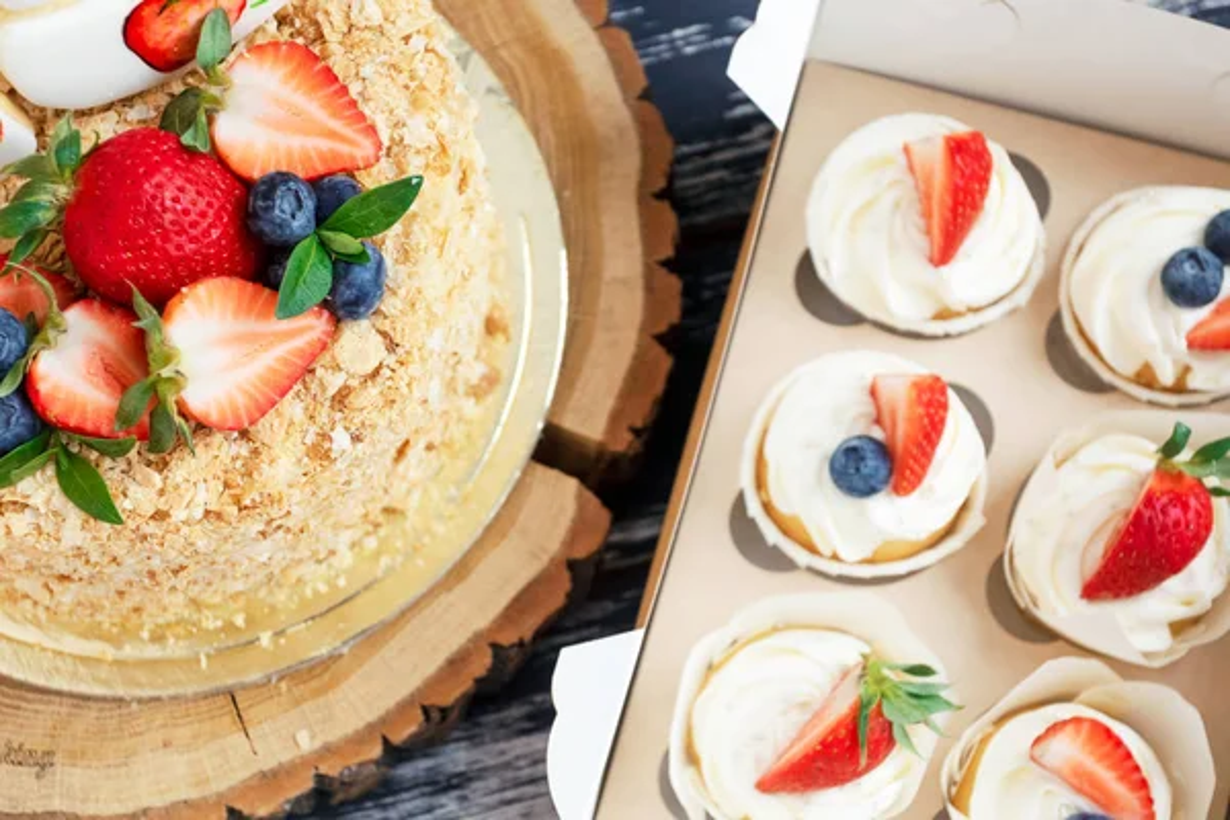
**Question:** Jaw opening for the whole strawberry located at (x=154, y=218)? Use centimeters.
**Answer:** 4.5 centimeters.

**Question:** Jaw opening for the cupcake located at (x=864, y=466)? Use centimeters.
**Answer:** 6.8 centimeters.

**Question:** Jaw opening for the cupcake liner located at (x=835, y=564)? Use centimeters.
**Answer:** 6.5 centimeters.

**Question:** Jaw opening for the white cream swirl located at (x=896, y=232)? Use centimeters.
**Answer:** 6.9 centimeters.

**Question:** whats closer to the camera the blueberry located at (x=359, y=285) or the cupcake liner located at (x=835, y=564)
**Answer:** The blueberry.

